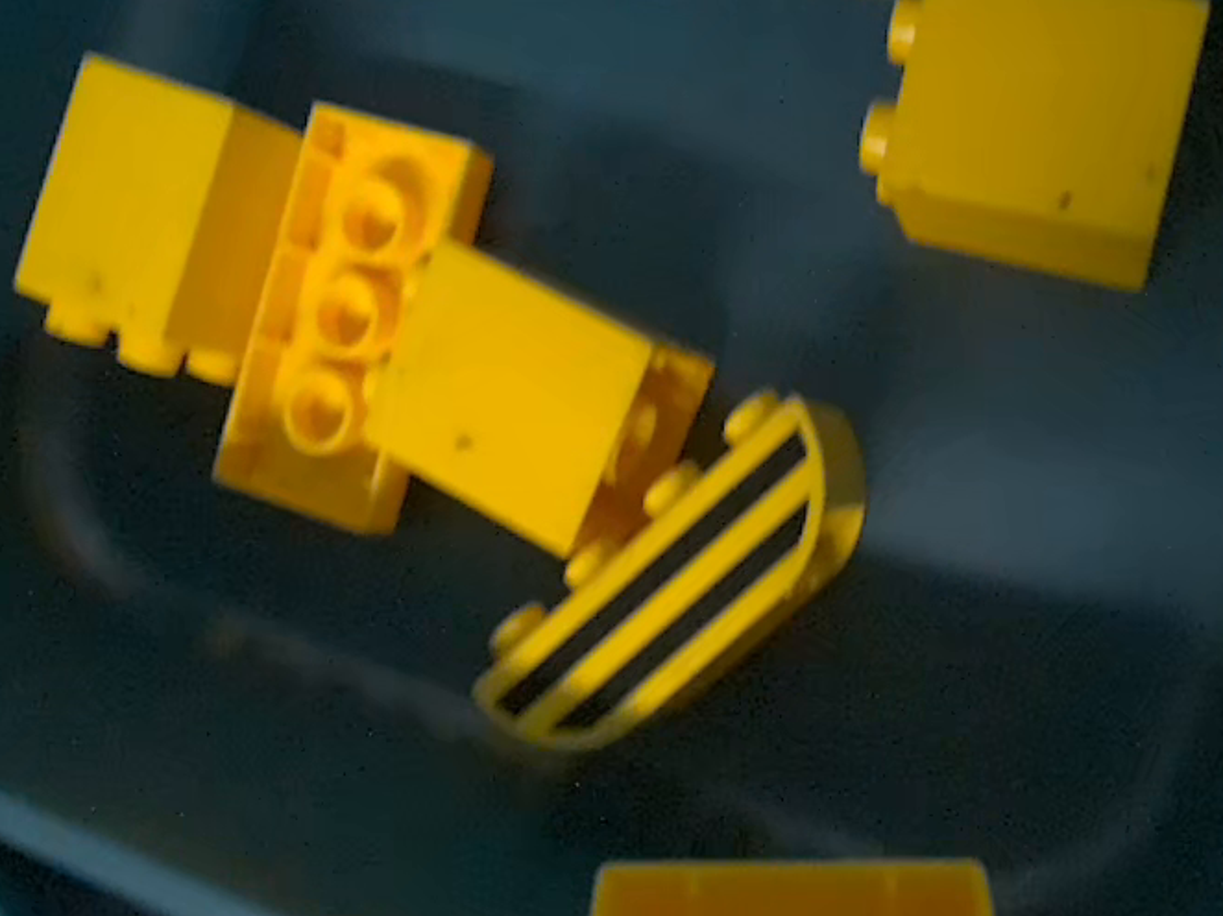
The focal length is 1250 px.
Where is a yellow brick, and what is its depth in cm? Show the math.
Position in the image: (1026, 141)
Endpoints: (900, 83), (1178, 145)
Apparent size = √((1178 − 900)² + (145 − 83)²) = 285 px
Real size ≈ 4.0 cm
Depth = focal length × real size / apparent size = 1250 × 4.0 / 285 = 17.5 cm
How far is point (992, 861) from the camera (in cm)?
19.5
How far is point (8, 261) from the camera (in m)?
0.229
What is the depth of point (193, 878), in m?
0.158
